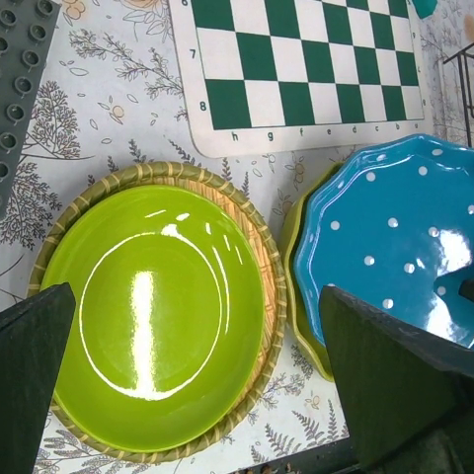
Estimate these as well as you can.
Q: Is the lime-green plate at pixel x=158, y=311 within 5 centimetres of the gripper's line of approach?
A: No.
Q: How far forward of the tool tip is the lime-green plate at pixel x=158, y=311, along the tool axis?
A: Around 5.2 centimetres forward.
